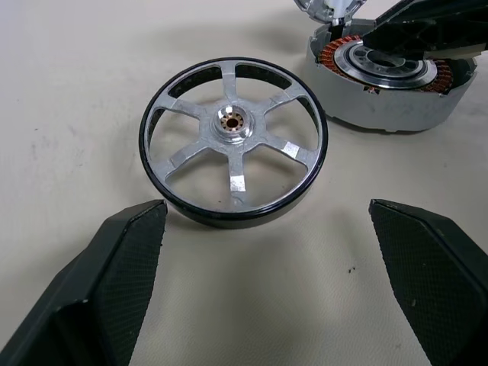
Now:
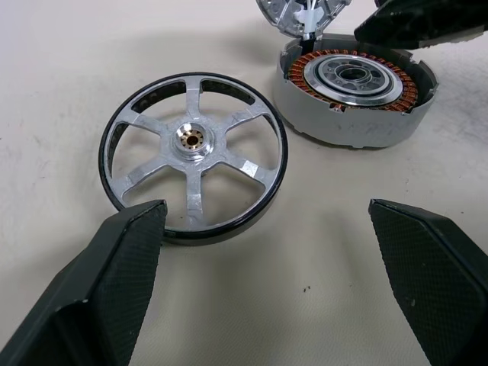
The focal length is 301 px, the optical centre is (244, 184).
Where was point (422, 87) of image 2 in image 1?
[457, 69]
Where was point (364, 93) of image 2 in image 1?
[397, 76]
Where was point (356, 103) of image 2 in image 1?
[389, 86]
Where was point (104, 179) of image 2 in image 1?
[145, 163]
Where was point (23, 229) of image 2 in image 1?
[65, 214]
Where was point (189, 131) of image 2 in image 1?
[229, 114]
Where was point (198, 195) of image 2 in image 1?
[241, 176]
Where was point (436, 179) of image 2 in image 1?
[475, 161]
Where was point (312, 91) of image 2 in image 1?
[344, 75]
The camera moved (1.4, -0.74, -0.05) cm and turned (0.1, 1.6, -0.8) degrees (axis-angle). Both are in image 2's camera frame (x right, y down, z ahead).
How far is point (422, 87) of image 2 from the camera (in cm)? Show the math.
Match in image 1: (457, 69)
Lens distortion: too large to triangulate
Depth by eye ≈ 17.5 cm
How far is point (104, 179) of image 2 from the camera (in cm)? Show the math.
Match in image 1: (145, 163)
Lens distortion: small
With the camera's turn undone = (145, 163) rotated by (-0.1, -1.6, 0.8) degrees = (136, 162)
Parallax in x = 136 - 104 = 32 px
Pixels from centre = 136 - 244 = -108 px
Depth = (focal length × move right - pixels from centre × move ahead) / parallax = (301 × 1.4 - (-108) × (-0.05)) / 32 = (421.4 - 5.4) / 32 = 416 / 32 = 13.0 cm
